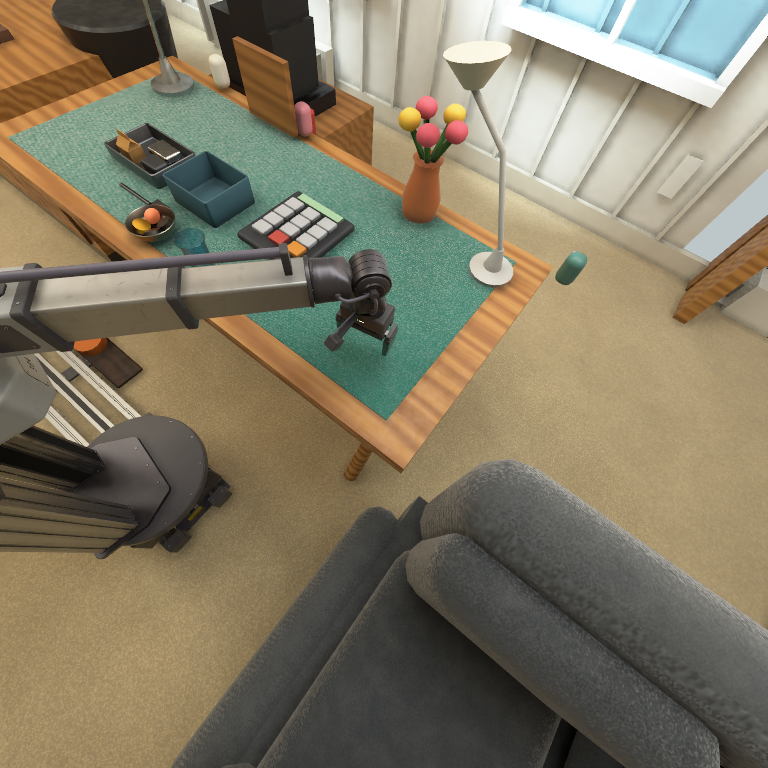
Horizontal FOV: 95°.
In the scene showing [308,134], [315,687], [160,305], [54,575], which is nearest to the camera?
[160,305]

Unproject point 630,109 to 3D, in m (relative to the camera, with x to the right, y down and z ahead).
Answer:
(1.242, -1.383, 1.770)

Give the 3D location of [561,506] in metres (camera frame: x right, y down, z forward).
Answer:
(0.268, 0.185, 0.531)

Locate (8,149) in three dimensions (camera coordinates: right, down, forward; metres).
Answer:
(-1.114, -0.696, 1.042)

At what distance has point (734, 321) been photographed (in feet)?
6.585

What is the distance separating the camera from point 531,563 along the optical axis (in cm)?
51.2

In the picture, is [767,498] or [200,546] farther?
[767,498]

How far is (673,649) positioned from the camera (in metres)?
0.463

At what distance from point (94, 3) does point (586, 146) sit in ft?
7.695

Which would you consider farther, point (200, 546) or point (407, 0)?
point (407, 0)

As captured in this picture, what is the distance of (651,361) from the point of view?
1.843 meters

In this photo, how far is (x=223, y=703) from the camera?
2.694 ft

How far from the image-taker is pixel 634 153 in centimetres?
188.1

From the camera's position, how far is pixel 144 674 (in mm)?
1149

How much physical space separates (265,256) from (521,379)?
4.941 feet

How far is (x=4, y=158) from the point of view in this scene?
1024 millimetres

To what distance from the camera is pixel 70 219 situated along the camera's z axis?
159.4cm

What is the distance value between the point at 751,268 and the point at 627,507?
1.247m

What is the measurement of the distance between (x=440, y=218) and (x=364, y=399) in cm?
63.0

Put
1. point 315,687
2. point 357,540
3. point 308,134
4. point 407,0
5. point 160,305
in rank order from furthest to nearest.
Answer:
point 407,0, point 308,134, point 357,540, point 315,687, point 160,305

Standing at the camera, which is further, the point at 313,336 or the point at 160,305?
the point at 313,336

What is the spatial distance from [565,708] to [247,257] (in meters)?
0.781

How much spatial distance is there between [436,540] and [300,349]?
0.494 meters
